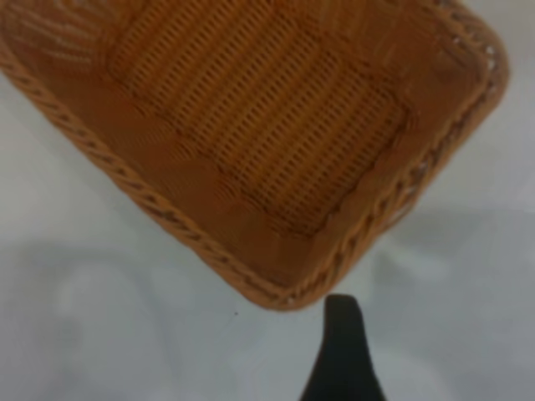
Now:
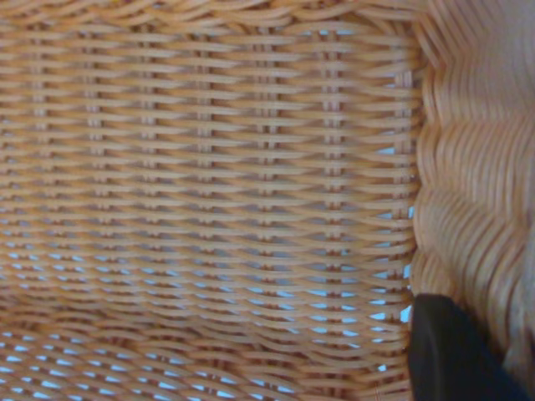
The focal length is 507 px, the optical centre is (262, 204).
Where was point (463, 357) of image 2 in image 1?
on the gripper
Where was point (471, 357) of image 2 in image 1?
on the gripper
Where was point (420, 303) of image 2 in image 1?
on the gripper
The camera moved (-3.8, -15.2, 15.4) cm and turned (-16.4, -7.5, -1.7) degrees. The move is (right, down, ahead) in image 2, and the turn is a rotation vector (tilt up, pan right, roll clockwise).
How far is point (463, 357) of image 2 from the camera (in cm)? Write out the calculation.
Same point in image 1: it moves with the camera, so can't triangulate
Depth by eye ≈ 9.5 cm
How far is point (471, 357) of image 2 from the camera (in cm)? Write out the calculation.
Same point in image 1: it moves with the camera, so can't triangulate
Depth by eye ≈ 9.5 cm
